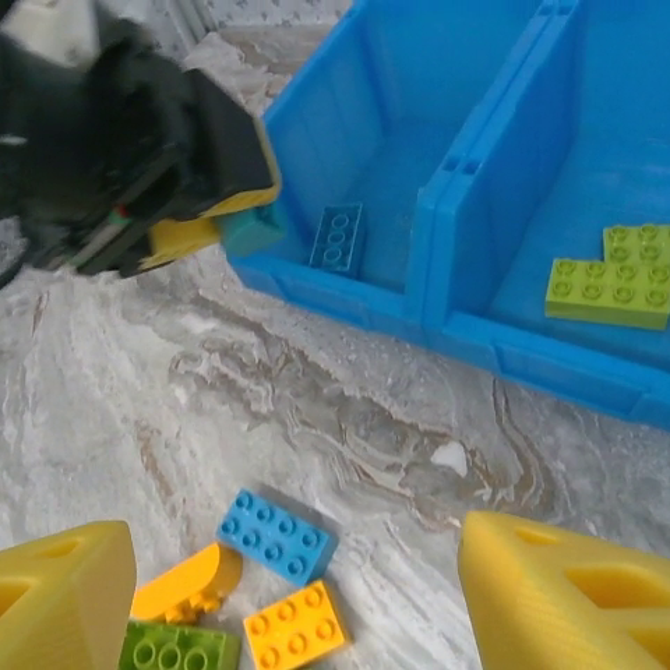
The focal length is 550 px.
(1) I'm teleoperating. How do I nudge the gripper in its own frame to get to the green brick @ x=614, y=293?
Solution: 18.4 cm right, 3.7 cm down, 21.7 cm forward.
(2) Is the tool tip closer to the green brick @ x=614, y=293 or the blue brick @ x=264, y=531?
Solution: The blue brick.
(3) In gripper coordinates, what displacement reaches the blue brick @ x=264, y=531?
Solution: 1.5 cm left, 16.2 cm down, 16.4 cm forward.
